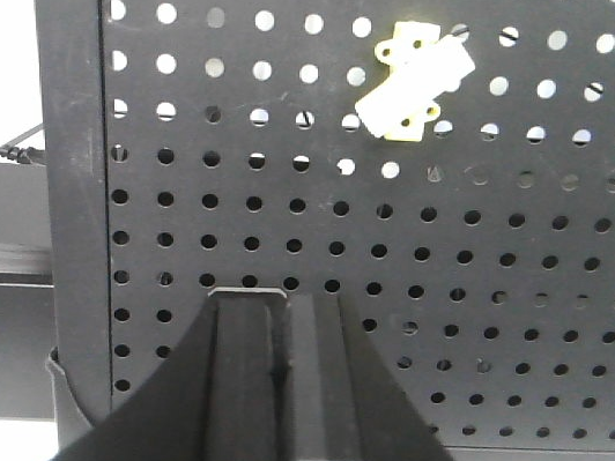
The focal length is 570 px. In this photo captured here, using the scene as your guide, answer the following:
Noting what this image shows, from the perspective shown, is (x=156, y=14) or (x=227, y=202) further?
(x=227, y=202)

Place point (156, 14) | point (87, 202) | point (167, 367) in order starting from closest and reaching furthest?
point (167, 367) → point (156, 14) → point (87, 202)

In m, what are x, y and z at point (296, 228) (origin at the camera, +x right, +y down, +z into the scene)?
(-0.004, -0.001, 0.203)

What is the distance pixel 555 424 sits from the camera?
0.25m

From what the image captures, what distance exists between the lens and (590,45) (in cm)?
18.5

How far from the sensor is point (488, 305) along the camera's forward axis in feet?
0.72

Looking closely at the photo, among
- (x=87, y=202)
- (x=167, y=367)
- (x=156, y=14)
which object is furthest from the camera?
(x=87, y=202)

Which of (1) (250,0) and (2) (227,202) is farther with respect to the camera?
(2) (227,202)

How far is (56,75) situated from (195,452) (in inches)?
5.84

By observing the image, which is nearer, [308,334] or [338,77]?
[308,334]

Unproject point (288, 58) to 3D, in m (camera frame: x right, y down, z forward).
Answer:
(-0.006, -0.055, 0.180)

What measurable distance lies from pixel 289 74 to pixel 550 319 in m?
0.14

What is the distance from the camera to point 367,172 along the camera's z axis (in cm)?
19.7

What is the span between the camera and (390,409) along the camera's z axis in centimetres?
8.1

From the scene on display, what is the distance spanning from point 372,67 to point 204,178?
0.07 metres

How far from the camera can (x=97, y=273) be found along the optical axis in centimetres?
20.6

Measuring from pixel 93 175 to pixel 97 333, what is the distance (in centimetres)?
6.3

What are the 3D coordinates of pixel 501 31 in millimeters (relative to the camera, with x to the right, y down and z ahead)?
(61, -63, 180)

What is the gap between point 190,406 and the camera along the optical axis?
0.08 metres

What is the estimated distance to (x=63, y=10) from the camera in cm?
17.0

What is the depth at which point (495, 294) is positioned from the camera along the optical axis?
0.725 feet

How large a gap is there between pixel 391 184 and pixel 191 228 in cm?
7.2

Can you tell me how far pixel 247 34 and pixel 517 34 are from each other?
0.09 metres
